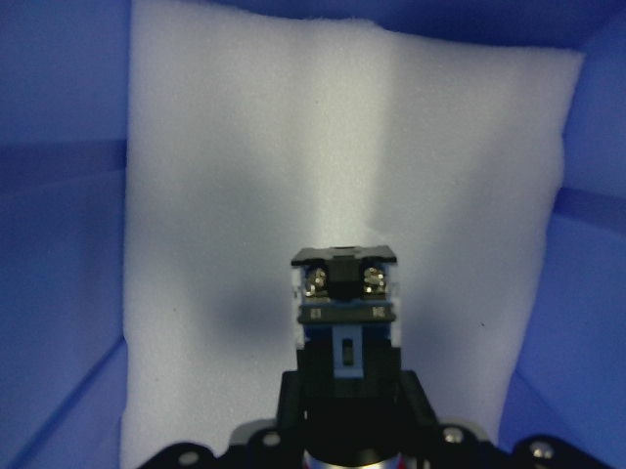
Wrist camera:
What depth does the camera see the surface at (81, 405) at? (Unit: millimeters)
165

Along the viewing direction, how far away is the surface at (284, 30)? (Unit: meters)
0.169

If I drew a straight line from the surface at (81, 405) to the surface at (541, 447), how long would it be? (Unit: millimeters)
150

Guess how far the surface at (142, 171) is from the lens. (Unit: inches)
7.0

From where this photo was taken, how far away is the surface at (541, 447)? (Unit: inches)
4.0

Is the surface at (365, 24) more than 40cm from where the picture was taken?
No

